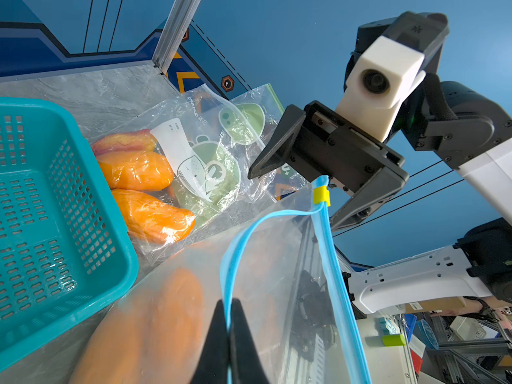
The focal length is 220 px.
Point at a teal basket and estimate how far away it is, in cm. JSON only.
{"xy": [32, 255], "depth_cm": 28.5}
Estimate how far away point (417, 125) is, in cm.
23.0
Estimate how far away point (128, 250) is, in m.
0.264
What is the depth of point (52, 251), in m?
0.300
